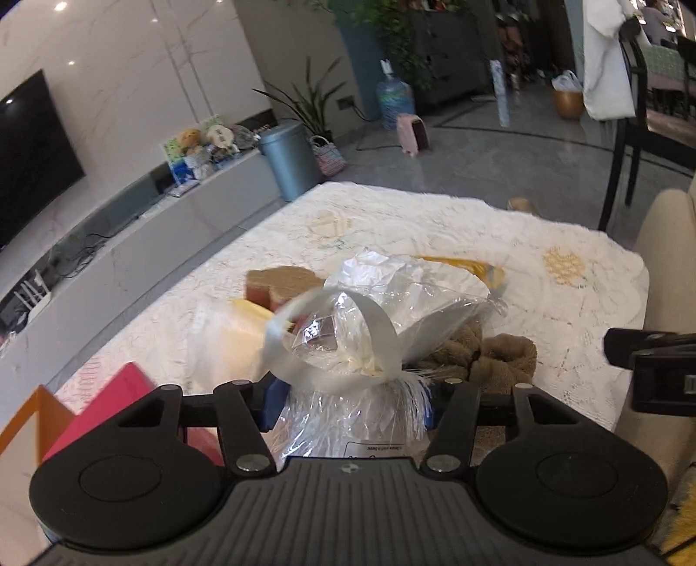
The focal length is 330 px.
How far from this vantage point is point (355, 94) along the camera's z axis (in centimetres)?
217.2

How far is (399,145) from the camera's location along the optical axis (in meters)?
1.960

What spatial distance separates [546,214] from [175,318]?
118.3 centimetres

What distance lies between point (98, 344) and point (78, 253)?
529 mm

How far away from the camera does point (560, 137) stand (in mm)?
1541

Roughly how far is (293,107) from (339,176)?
0.581 meters

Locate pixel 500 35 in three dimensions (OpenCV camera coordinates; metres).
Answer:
(1.900, -3.180, 2.763)

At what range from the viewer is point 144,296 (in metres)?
1.409

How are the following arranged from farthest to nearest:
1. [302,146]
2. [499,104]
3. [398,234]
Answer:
[499,104] > [302,146] > [398,234]

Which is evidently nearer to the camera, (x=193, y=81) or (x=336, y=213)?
(x=336, y=213)

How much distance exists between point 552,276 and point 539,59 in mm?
5081

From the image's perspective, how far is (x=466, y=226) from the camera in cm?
36.9

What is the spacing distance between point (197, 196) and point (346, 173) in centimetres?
83.0

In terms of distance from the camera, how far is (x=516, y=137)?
5.438 feet

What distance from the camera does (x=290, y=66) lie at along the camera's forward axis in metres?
1.757

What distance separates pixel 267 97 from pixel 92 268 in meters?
1.428

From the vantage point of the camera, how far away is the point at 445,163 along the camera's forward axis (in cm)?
155.8

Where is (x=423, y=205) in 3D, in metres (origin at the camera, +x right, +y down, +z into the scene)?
(0.106, -0.119, 0.433)

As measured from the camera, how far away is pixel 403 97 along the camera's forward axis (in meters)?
2.153

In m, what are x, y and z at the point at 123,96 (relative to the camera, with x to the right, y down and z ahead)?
(-1.179, -1.024, 1.175)

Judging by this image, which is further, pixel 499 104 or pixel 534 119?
pixel 499 104

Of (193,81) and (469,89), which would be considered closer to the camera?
(193,81)

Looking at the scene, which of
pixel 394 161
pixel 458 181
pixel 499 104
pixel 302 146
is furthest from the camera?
pixel 499 104
